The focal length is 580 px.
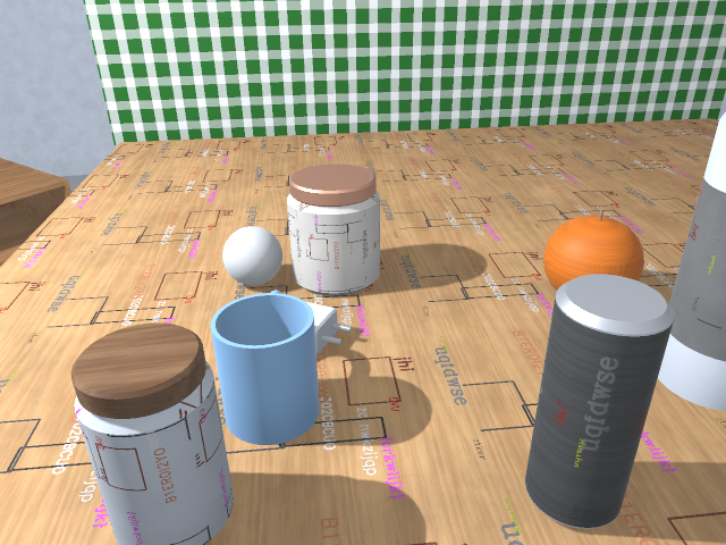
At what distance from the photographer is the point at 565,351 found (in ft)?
0.91

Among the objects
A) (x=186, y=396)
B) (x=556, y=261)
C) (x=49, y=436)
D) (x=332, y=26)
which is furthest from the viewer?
(x=332, y=26)

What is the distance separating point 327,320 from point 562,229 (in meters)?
0.22

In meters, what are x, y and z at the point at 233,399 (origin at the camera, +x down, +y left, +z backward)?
(0.080, 0.082, -0.367)

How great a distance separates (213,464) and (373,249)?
0.28 m

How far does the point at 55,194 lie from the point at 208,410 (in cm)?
128.3

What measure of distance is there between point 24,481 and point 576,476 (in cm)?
32.1

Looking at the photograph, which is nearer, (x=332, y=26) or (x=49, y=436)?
(x=49, y=436)

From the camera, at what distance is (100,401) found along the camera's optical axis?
0.834 ft

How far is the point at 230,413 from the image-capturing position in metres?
0.38

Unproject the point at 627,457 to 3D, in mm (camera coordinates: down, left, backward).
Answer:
(93, -134, -294)

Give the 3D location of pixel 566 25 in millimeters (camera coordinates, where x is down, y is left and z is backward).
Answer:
(-435, -359, -1025)

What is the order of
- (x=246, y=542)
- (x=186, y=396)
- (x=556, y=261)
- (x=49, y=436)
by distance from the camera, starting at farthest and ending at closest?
1. (x=556, y=261)
2. (x=49, y=436)
3. (x=246, y=542)
4. (x=186, y=396)

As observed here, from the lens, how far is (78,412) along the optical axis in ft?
0.89

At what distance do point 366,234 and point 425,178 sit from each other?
0.34 meters

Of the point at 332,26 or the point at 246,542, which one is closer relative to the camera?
the point at 246,542

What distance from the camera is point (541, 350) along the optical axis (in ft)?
1.53

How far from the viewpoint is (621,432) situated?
0.925 ft

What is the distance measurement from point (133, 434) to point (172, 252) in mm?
400

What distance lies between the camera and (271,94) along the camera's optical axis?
3.367 ft

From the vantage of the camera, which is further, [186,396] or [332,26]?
[332,26]

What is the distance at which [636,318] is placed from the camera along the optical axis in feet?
0.85

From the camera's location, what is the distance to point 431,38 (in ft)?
3.32
